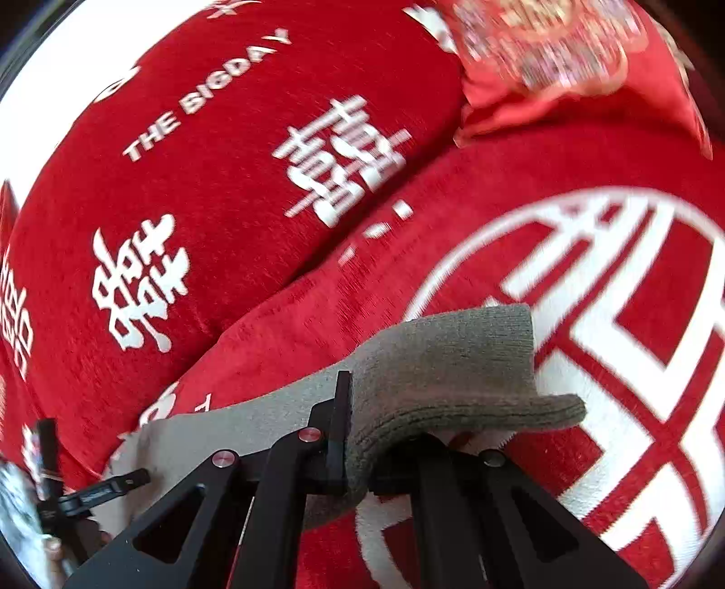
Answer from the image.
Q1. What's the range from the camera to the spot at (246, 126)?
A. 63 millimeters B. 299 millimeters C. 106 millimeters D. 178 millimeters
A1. B.

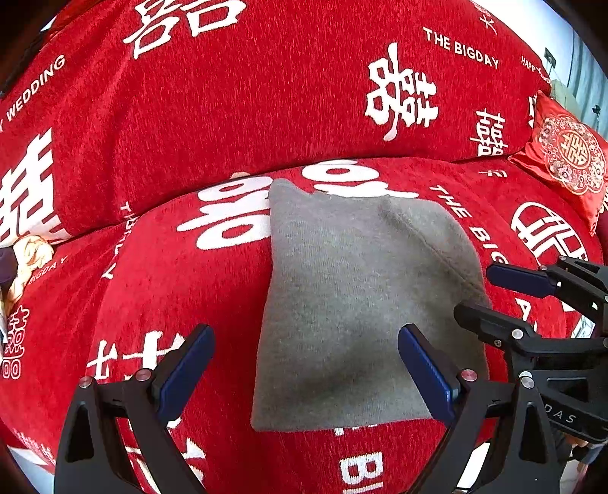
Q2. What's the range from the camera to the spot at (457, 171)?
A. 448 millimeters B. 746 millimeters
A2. A.

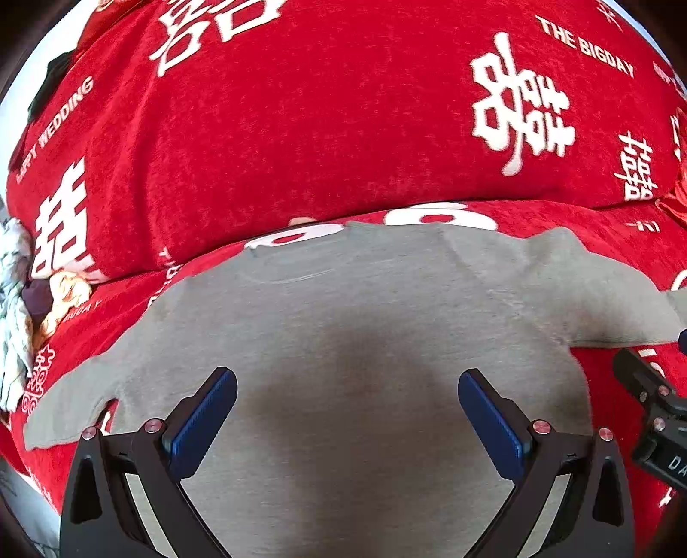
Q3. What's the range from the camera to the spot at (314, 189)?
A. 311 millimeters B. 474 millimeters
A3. A.

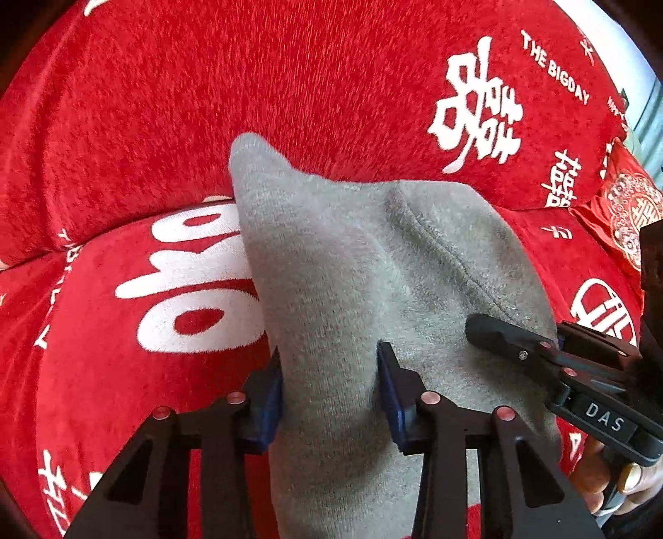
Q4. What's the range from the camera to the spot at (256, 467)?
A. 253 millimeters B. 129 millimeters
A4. B.

